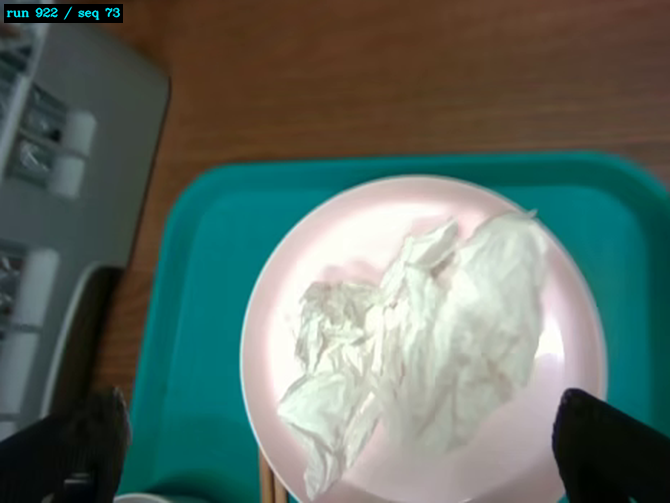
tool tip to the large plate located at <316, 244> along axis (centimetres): 18.1
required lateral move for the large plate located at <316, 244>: left
